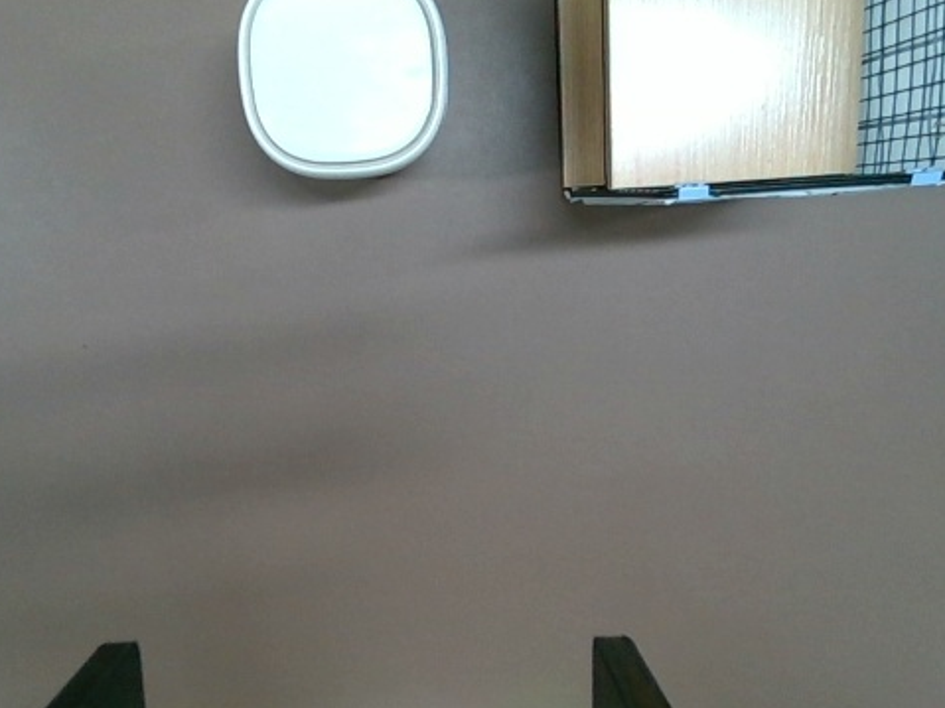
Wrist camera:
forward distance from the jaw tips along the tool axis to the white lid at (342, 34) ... 13.8 inches
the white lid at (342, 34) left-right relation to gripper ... left
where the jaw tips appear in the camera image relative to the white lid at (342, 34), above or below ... below
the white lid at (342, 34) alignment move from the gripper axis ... 1.7 inches to the left, 8.7 inches up
